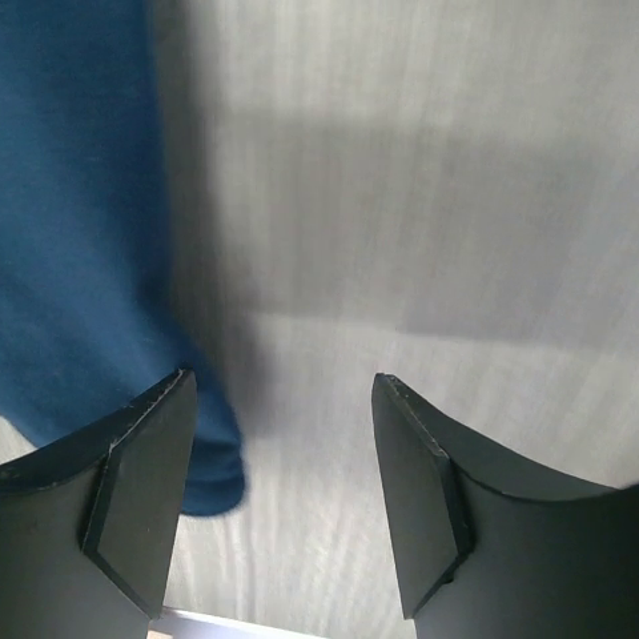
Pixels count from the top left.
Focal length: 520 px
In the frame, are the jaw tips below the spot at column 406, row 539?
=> No.
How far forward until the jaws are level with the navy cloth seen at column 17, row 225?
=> 3.0 centimeters.
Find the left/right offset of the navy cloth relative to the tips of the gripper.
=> Left: 7.4 centimeters.
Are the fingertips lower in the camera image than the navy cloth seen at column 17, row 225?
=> Yes.
